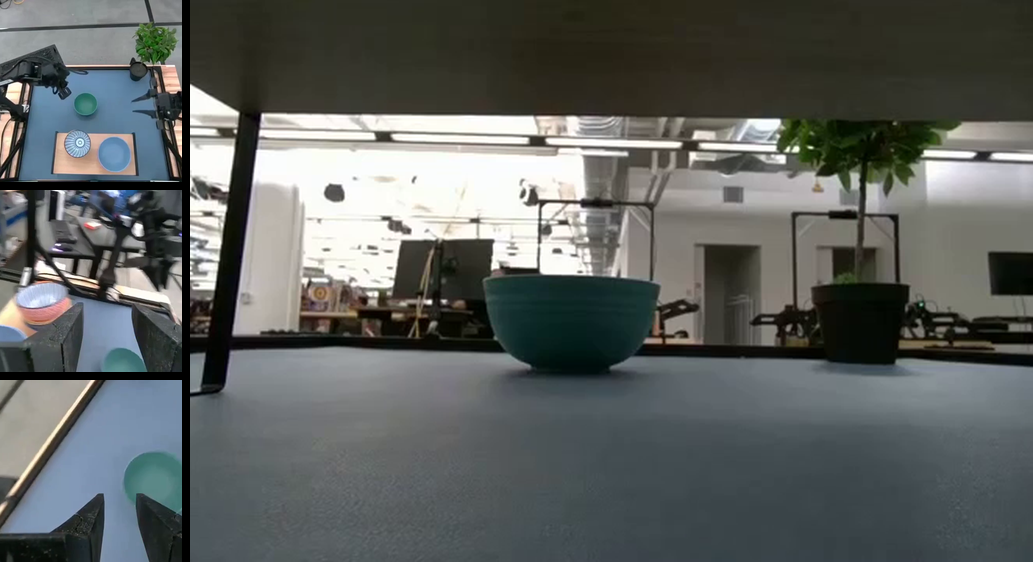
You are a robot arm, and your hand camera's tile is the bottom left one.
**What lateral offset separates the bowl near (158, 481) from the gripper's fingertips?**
12.8 cm right

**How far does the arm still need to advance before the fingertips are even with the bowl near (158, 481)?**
29.6 cm

